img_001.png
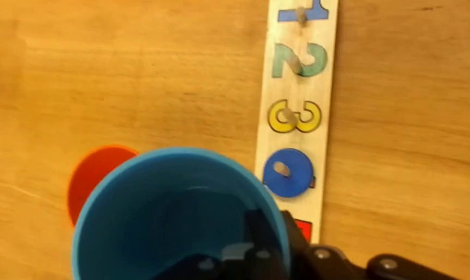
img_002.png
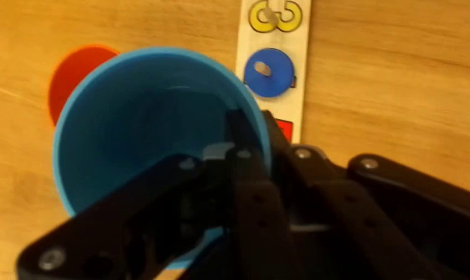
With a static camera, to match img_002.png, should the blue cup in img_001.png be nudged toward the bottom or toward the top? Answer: toward the top
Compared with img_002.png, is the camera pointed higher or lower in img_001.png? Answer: higher
